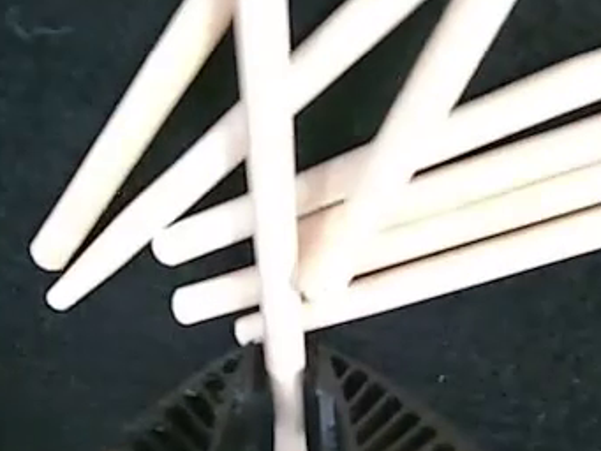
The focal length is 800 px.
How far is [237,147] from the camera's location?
0.111 m

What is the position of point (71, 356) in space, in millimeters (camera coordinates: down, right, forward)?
(22, -39, 137)

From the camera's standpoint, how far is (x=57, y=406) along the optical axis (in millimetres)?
144

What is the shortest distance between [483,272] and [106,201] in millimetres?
56

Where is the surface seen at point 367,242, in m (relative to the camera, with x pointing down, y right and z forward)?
(0.002, 0.010, 0.114)

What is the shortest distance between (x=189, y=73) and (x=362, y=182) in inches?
1.07

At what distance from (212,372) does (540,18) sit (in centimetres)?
6.7

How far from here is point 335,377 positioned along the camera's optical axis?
0.117 m

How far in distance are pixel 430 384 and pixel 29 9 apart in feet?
0.266

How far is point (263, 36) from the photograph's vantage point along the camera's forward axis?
10.0 centimetres

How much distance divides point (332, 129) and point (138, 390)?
0.061 m

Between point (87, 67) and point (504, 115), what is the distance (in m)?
0.056

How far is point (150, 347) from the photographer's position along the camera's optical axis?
0.440 feet

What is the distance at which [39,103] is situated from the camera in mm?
114

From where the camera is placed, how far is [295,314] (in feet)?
0.395

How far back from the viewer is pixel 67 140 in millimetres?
116

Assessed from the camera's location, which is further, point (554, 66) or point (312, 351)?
point (312, 351)

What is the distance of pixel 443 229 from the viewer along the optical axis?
0.112 meters

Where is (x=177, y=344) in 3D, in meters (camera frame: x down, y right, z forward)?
(0.020, -0.020, 0.133)

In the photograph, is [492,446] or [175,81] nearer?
[175,81]
